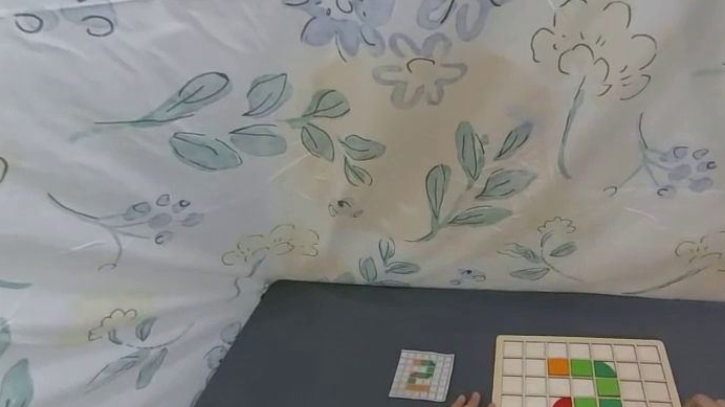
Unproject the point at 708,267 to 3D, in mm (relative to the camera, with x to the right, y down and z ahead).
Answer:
(452, 93, 570)

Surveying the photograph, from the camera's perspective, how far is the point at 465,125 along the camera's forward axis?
1.794 ft

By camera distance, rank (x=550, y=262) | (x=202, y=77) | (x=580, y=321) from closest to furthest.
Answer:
(x=202, y=77) < (x=550, y=262) < (x=580, y=321)

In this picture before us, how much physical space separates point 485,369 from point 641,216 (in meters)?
0.297

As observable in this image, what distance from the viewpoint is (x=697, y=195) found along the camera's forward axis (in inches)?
19.74

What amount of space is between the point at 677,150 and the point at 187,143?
0.496 m

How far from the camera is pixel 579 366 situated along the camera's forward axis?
585 mm

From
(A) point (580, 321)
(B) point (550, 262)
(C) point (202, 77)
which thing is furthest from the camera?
(A) point (580, 321)

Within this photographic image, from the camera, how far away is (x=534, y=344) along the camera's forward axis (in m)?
0.630

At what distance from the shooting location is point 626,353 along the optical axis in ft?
1.909

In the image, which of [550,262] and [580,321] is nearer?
[550,262]

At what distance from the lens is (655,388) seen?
52.7cm

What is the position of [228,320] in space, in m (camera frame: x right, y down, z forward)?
(-0.187, 0.188, 0.754)

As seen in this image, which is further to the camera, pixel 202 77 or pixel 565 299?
pixel 565 299

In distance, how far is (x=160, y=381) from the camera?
0.636m

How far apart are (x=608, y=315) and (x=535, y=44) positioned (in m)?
0.531

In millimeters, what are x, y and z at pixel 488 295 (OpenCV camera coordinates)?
(200, 165, 764)

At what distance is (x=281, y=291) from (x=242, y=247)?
0.604 feet

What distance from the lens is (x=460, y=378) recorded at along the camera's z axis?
61.7 centimetres

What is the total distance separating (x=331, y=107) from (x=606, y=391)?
492 millimetres

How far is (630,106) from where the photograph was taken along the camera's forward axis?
1.487ft

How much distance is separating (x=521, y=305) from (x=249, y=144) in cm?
47.8
